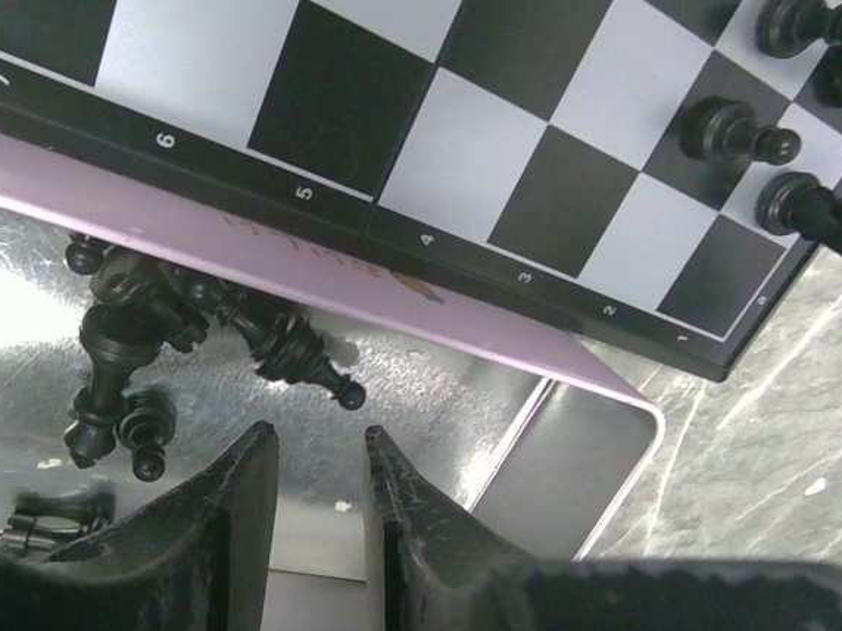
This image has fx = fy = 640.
The black pawn at (724,136) and the board at (439,133): distance? 0.073 m
How broad is the black pawn at (724,136)? 0.013 m
Along whichever side is longest, how long is the black pawn at (724,136)? 0.026 m
Can you tell how far the black pawn at (724,136) is from the camera? 0.155 m
